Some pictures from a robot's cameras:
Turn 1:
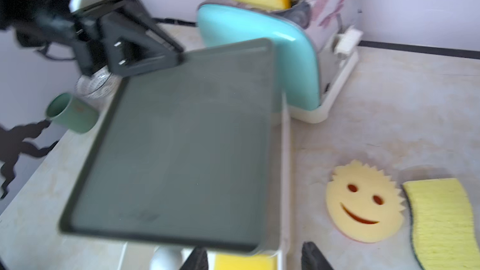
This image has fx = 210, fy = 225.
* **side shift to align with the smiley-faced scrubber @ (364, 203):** right: 15.6 cm
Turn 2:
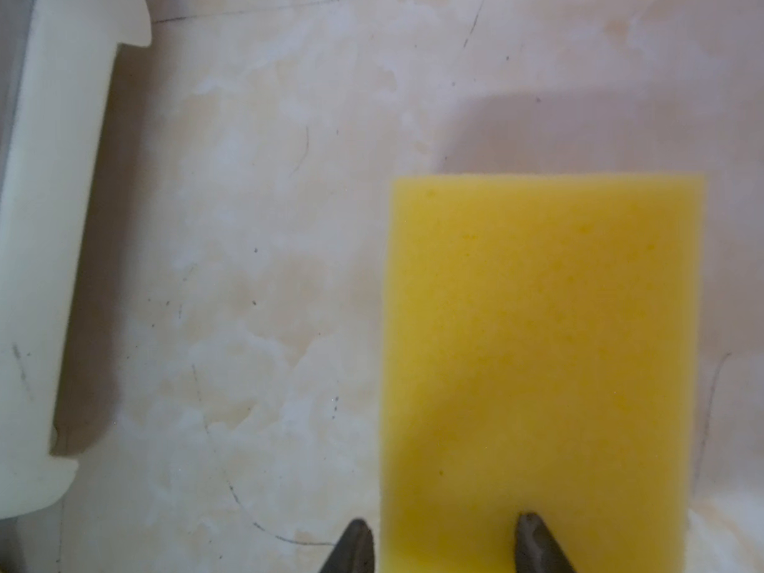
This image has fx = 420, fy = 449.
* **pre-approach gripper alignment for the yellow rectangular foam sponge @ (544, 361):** right: 2.4 cm, then up: 2.9 cm
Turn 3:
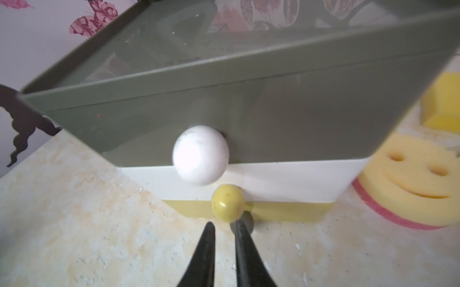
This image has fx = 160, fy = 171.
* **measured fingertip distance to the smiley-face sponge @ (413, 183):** 22.0 cm
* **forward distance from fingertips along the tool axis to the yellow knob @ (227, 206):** 2.8 cm
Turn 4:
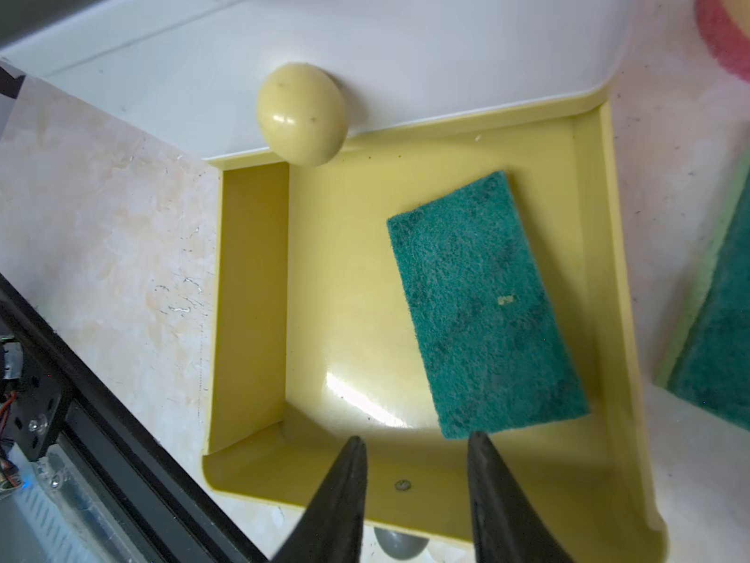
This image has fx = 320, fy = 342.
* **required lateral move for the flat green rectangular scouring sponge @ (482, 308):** right
